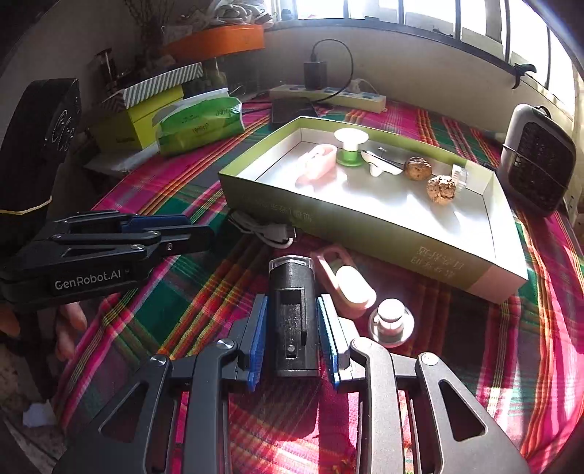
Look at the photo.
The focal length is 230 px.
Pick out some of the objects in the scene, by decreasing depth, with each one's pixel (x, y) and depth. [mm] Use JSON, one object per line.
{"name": "black power adapter", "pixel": [315, 72], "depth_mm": 367}
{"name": "white power strip", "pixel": [373, 102], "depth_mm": 343}
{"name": "green cardboard box", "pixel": [133, 128], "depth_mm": 307}
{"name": "green tissue pack", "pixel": [198, 125], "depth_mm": 273}
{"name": "pink plastic clip", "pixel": [316, 163], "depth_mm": 201}
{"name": "white USB cable", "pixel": [276, 236], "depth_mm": 157}
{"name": "green cardboard box", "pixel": [471, 244], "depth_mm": 147}
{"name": "pink plastic clip", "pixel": [351, 295], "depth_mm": 111}
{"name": "white round knob", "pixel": [391, 323], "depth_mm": 100}

